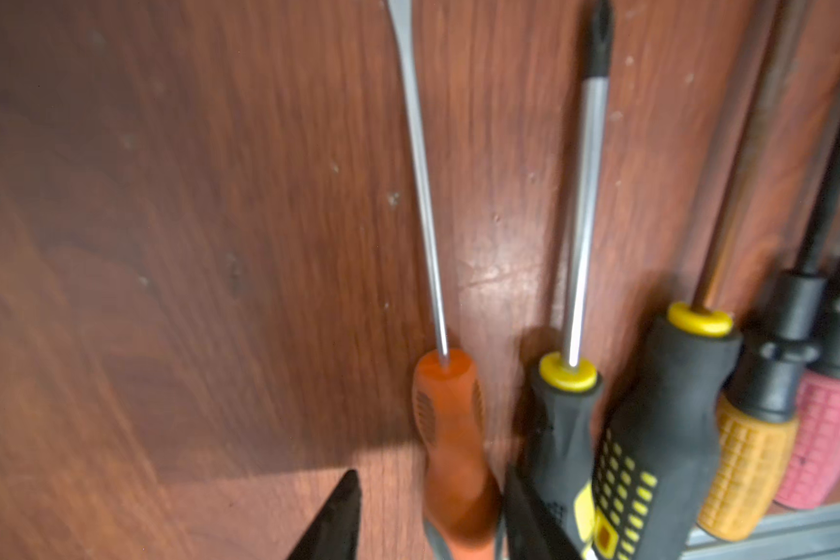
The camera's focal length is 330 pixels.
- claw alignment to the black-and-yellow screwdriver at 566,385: Right 3.4 cm; up 2.9 cm
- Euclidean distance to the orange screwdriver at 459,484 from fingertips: 1.1 cm
